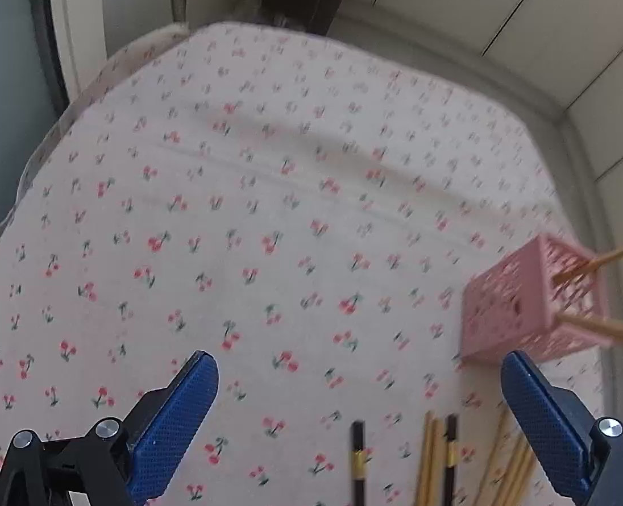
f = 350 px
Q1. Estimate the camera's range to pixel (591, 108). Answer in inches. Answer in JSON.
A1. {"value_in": 33.5}

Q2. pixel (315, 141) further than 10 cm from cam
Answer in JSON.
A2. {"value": true}

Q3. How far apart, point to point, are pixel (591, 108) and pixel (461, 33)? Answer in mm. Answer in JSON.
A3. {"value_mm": 530}

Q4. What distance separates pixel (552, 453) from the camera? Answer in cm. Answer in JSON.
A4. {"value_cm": 5.9}

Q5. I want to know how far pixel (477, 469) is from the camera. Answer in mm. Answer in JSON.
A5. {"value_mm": 216}

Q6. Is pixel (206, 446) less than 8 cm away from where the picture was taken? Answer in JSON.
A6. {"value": false}

